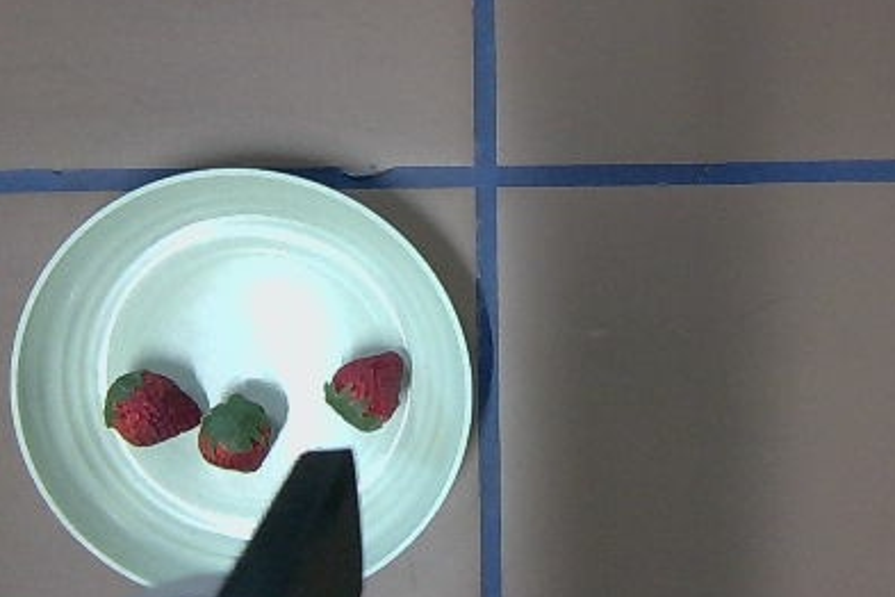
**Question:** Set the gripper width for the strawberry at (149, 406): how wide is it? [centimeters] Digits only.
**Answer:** 3.5

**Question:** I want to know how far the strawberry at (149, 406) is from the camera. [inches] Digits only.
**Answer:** 18.1

